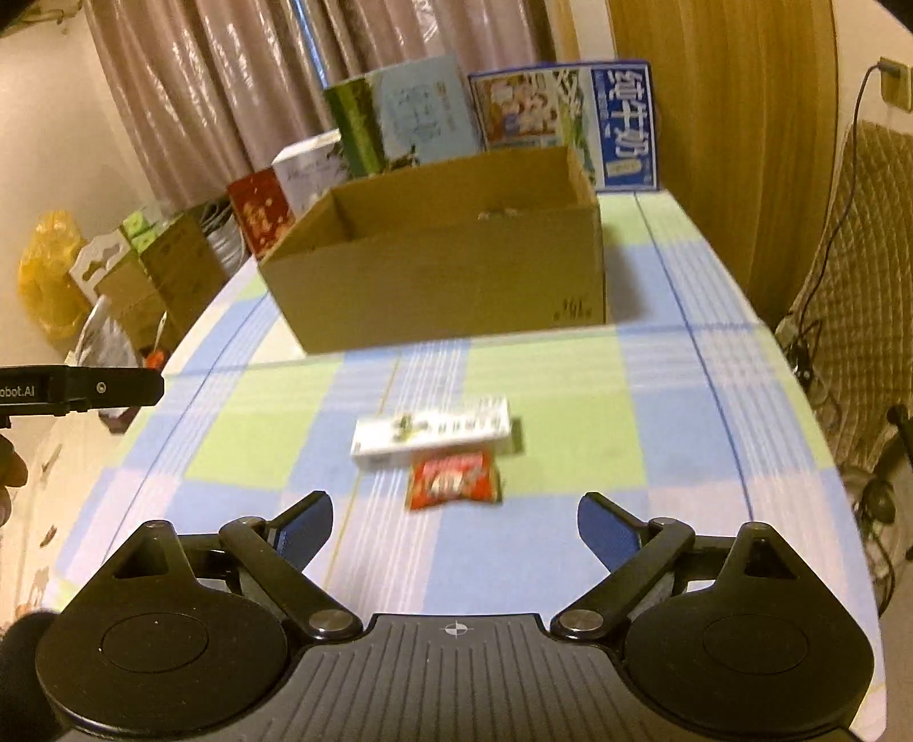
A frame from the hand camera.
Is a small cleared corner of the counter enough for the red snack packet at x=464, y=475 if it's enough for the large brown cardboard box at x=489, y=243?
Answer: yes
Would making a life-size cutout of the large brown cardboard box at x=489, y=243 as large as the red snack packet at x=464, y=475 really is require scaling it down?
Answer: yes
